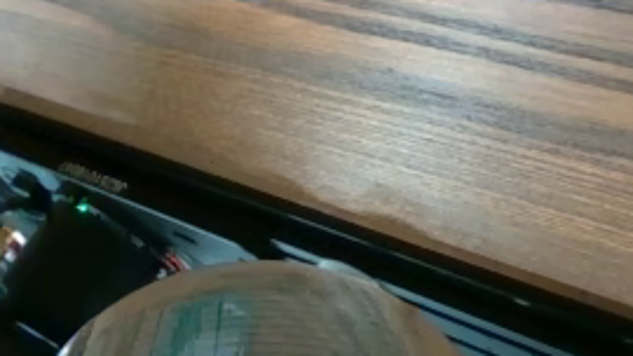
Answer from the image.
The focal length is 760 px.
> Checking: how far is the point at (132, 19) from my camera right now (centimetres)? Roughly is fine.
Its depth is about 26 centimetres.
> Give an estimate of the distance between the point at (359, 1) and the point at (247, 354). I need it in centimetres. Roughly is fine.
Straight line: 13 centimetres.
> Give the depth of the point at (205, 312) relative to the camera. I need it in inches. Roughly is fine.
Depth: 4 inches.
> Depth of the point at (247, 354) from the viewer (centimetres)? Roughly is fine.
8 centimetres or so.
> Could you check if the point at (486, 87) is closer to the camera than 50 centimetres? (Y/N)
Y
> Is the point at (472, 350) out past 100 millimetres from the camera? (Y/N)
Y
